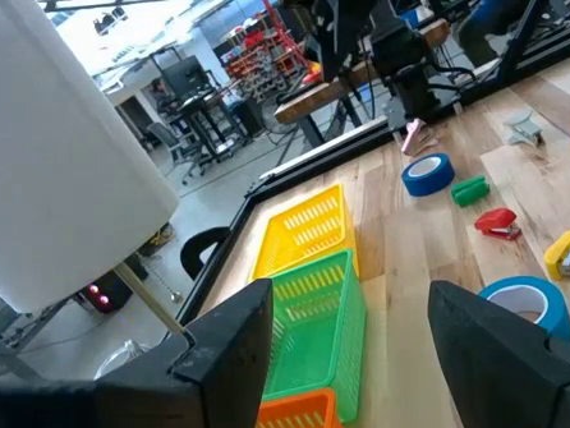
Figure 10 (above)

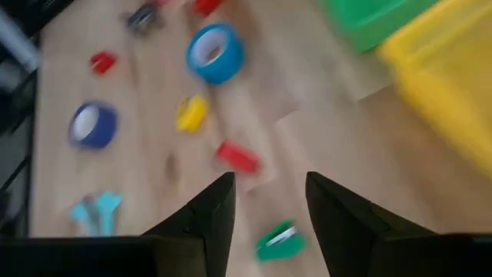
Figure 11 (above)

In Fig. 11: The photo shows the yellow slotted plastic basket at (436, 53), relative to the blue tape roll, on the right.
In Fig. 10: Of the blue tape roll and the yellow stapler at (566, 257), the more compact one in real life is the yellow stapler.
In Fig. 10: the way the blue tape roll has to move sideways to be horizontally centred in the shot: left.
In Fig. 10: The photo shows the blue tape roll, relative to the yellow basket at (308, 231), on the right.
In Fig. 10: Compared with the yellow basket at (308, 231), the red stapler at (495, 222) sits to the right in the photo.
